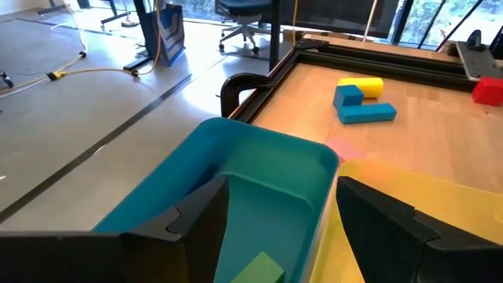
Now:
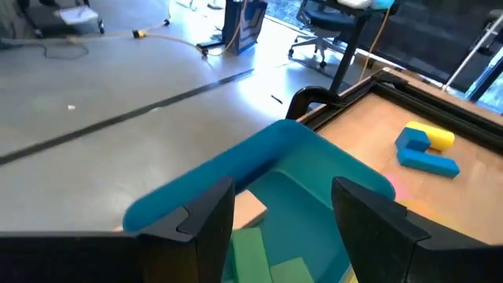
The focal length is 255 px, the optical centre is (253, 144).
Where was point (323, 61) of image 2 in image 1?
[255, 47]
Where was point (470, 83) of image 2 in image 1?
[389, 28]
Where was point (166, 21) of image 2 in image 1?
[81, 53]
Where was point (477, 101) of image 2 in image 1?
[399, 42]
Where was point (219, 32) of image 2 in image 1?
[143, 48]
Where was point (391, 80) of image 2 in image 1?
[313, 45]
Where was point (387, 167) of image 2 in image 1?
[332, 130]
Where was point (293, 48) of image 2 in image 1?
[222, 42]
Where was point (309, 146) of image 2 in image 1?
[243, 138]
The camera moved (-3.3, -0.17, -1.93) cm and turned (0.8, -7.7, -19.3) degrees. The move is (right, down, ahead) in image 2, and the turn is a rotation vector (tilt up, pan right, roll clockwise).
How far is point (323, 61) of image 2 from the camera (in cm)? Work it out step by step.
Match in image 1: (255, 47)
Lens distortion: small
Corrected for the turn = (255, 47) rotated by (-0.8, 7.7, 19.3) degrees = (321, 61)
Disparity in x = 321 − 323 = -2 px, too small to triangulate
Depth ≈ 275.7 cm
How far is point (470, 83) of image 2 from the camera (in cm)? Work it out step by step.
Match in image 1: (389, 28)
Lens distortion: small
Corrected for the turn = (389, 28) rotated by (-0.8, 7.7, 19.3) degrees = (470, 83)
Disparity in x = 470 − 470 = 0 px, too small to triangulate
Depth ≈ 251.4 cm
